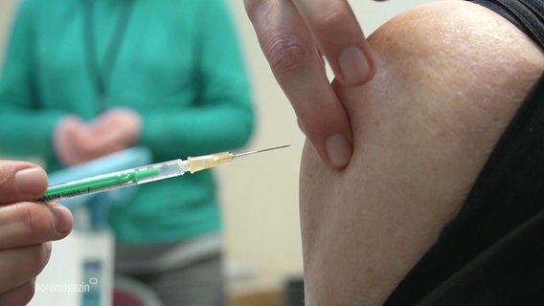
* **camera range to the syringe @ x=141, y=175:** 44.6 cm
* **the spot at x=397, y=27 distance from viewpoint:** 38.8 cm
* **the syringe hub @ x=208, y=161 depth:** 44.5 cm
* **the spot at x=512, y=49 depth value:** 36.1 cm
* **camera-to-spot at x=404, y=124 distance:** 37.0 cm
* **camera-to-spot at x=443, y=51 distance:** 37.1 cm
